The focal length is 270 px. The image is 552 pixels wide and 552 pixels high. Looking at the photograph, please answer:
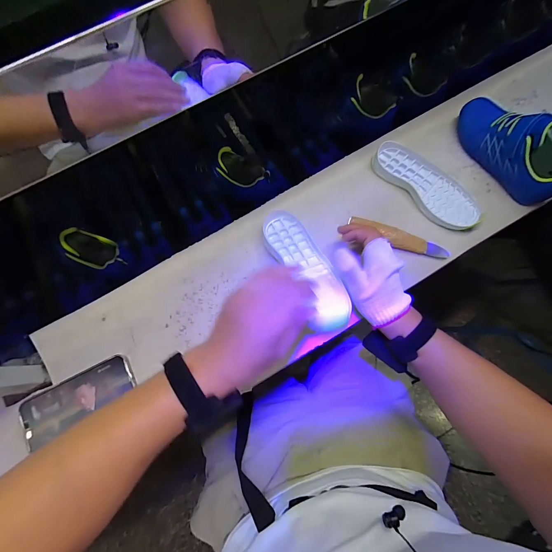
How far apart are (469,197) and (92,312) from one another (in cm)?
66.4

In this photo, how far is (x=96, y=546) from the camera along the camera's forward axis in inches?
36.40

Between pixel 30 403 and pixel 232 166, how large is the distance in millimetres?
490

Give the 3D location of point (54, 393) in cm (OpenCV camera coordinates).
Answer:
(-33.1, 17.5, 40.5)

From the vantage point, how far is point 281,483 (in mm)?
435

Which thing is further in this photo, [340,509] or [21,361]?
[21,361]

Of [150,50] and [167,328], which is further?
[150,50]

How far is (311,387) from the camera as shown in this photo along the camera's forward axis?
1.847 feet

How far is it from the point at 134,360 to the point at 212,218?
0.303 m

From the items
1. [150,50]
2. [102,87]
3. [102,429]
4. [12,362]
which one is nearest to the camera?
[102,429]

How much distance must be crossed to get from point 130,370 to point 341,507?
34.4 centimetres

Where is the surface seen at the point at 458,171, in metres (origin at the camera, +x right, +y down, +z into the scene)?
(0.332, -0.191, 0.493)

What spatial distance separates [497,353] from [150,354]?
1.182 metres

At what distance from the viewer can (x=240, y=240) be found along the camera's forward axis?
1.562ft

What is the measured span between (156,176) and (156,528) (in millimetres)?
1194

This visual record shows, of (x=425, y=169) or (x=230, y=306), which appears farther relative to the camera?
(x=425, y=169)

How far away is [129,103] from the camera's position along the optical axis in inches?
15.71

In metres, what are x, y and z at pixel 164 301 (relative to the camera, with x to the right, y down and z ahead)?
(-0.186, 0.042, 0.452)

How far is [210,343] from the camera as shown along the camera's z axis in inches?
11.45

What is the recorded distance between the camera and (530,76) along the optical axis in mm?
535

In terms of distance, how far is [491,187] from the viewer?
1.562 ft

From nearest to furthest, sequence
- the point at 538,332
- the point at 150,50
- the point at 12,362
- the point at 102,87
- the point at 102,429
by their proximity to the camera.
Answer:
the point at 102,429 → the point at 102,87 → the point at 12,362 → the point at 150,50 → the point at 538,332

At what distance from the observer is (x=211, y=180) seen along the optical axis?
1.771ft
